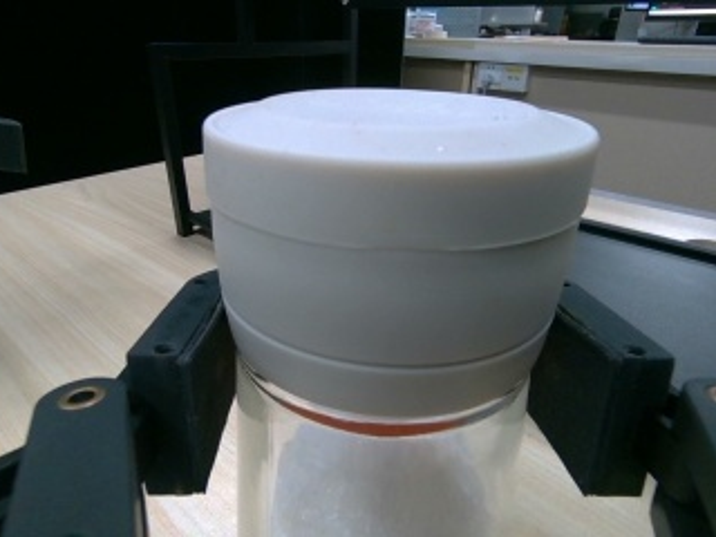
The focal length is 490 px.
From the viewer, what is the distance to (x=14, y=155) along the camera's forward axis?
0.226 m

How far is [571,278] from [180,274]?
0.266 meters

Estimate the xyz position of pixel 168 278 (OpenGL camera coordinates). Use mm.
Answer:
(-129, -7, -325)

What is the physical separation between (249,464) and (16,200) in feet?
1.640

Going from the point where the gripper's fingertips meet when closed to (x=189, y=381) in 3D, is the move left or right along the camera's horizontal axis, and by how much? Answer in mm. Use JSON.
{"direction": "left", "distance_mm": 27}

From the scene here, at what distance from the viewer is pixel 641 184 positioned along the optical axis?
154.0 cm

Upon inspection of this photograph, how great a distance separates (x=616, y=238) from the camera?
39.8 cm

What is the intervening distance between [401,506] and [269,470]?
0.020m

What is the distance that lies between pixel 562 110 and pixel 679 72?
320 millimetres

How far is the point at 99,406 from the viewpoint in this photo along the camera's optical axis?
62mm

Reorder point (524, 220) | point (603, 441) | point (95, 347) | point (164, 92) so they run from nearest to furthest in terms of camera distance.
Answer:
point (524, 220) < point (603, 441) < point (95, 347) < point (164, 92)

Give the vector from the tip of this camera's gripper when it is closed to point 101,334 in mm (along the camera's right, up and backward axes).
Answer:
(-146, -30, -151)

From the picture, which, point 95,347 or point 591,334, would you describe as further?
point 95,347

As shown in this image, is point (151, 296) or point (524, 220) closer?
point (524, 220)

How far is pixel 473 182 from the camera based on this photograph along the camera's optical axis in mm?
45

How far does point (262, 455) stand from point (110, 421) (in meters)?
0.022

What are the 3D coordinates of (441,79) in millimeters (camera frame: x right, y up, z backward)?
(307, 699, -1812)

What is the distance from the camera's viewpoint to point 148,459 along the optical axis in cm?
6.9

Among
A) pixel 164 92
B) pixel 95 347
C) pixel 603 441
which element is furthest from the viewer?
pixel 164 92

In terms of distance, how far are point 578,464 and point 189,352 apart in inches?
2.47

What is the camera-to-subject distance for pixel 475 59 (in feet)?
5.536

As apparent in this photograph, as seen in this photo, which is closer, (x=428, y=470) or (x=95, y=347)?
(x=428, y=470)

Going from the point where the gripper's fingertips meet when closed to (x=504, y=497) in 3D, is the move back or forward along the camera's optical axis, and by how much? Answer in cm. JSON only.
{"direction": "back", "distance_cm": 3.6}

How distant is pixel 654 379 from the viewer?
0.228 feet

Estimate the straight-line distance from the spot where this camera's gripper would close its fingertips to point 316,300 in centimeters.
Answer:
6.2

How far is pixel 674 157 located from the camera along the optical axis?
1.458 metres

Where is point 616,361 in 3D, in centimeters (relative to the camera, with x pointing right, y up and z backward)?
(3.6, -1.3, -6.9)
